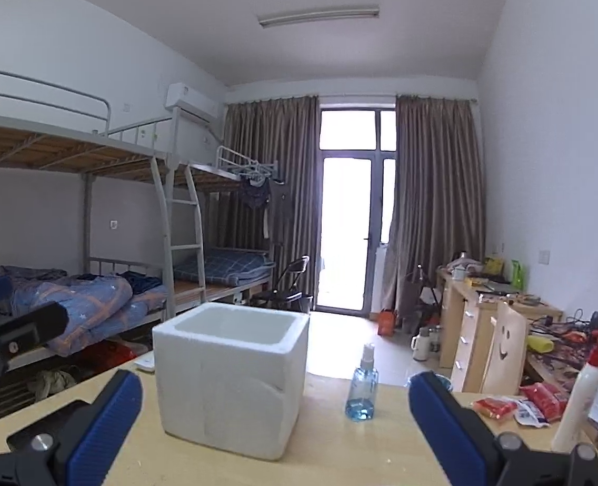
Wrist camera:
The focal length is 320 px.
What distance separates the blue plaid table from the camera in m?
Not in view.
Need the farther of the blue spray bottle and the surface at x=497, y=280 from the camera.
surface at x=497, y=280
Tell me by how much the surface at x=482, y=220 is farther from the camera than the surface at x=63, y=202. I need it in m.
1.17
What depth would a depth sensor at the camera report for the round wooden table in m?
Round wooden table not found.
